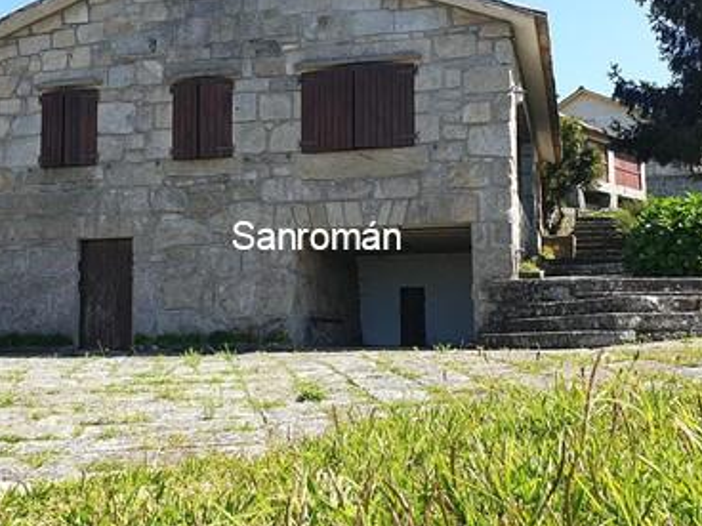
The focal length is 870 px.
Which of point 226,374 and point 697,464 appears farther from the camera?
point 226,374

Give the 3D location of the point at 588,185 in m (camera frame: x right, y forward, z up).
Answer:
(6.09, 22.46, 2.00)

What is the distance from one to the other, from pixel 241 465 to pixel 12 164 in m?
11.0

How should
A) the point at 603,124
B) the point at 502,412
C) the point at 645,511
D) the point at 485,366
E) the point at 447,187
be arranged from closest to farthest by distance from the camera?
1. the point at 645,511
2. the point at 502,412
3. the point at 485,366
4. the point at 447,187
5. the point at 603,124

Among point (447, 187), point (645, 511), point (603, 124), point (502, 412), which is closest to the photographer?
point (645, 511)

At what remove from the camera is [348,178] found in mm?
11558

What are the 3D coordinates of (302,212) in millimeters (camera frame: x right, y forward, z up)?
(-660, 11648, 686)

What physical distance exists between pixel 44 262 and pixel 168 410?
8357 mm

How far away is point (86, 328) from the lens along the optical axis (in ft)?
40.1

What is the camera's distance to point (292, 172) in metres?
11.7

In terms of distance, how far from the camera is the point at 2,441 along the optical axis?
3.85m

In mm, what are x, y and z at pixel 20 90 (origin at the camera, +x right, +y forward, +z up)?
(-4985, 12780, 2601)

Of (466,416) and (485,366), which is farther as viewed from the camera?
(485,366)

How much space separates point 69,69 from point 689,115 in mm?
11692

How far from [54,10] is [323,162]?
484 centimetres

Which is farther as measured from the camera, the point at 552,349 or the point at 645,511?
the point at 552,349

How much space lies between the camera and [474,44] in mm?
11276

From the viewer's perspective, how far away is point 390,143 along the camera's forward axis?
1142 centimetres

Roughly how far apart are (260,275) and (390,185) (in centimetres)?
212

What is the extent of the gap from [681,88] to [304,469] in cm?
1697

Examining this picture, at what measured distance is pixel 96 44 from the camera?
1257 cm

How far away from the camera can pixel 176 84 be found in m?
12.2

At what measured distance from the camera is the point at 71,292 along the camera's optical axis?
12.3 meters
